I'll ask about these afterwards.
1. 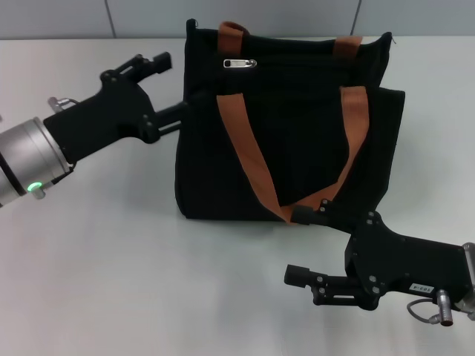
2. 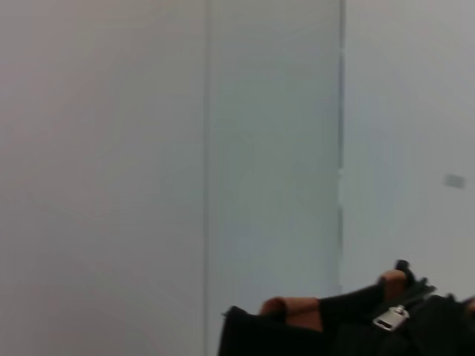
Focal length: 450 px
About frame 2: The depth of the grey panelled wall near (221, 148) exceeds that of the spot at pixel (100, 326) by 0.145 m.
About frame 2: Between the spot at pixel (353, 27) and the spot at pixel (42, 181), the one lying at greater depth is the spot at pixel (353, 27).
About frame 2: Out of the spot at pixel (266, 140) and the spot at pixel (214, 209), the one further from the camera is the spot at pixel (266, 140).
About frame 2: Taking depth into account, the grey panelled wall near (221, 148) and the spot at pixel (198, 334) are 0.243 m apart.
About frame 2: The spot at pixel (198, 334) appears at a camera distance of 0.572 m.
